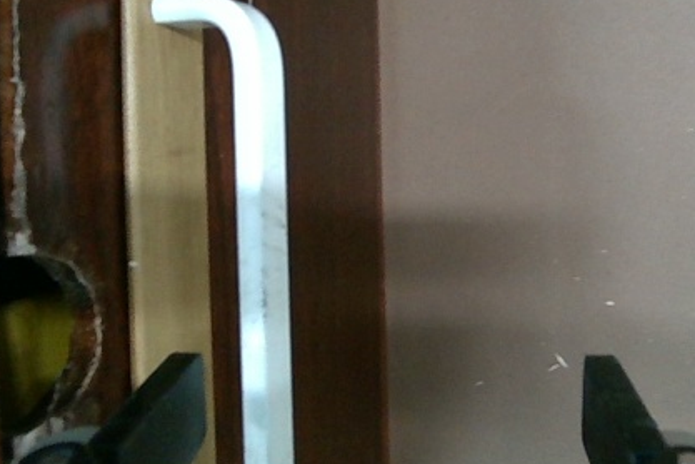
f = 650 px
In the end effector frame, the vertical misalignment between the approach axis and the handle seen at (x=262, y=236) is 1.6 inches up.
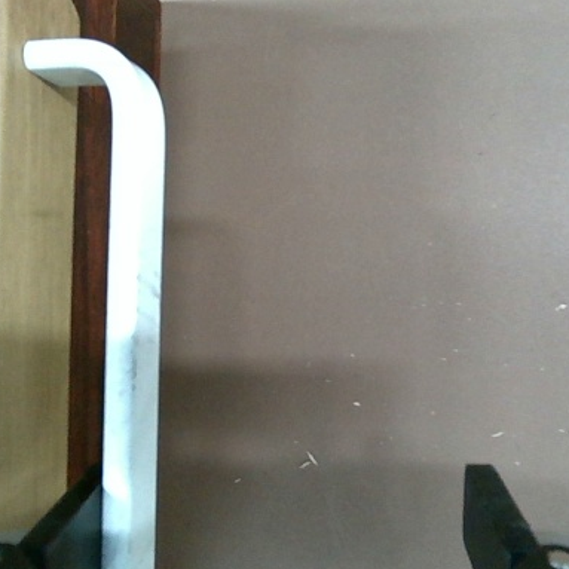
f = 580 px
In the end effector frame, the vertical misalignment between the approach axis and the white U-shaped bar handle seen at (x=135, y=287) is 2.5 inches up.
